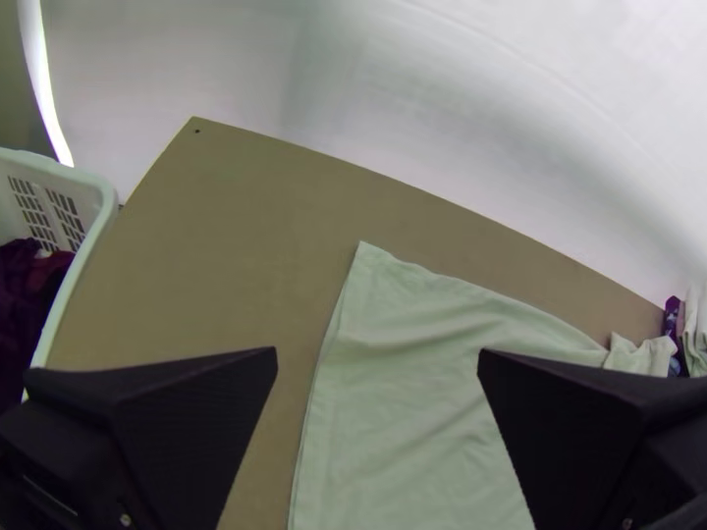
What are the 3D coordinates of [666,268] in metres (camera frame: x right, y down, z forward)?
(0.685, 0.003, 0.507)

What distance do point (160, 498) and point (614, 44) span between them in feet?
1.580

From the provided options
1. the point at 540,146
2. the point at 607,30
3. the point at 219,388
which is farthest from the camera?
the point at 540,146

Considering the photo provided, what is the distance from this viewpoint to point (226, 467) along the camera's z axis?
0.071 m

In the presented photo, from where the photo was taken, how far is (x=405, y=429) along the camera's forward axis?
0.909 feet

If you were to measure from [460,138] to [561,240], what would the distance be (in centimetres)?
28.4

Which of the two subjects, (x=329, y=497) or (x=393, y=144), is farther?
(x=393, y=144)

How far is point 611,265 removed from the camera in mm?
526

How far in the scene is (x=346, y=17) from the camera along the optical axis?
11.75 inches

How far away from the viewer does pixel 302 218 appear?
1.176 feet

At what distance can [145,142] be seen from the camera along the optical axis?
490 mm

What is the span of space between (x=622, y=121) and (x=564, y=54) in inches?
5.21

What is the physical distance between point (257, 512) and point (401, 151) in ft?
1.488

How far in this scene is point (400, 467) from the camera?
0.259m

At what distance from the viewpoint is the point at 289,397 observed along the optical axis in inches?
10.60

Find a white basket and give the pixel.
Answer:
(78, 244)

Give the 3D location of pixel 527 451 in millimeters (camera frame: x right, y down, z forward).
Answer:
(44, 48, 69)

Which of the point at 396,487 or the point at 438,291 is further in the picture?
the point at 438,291
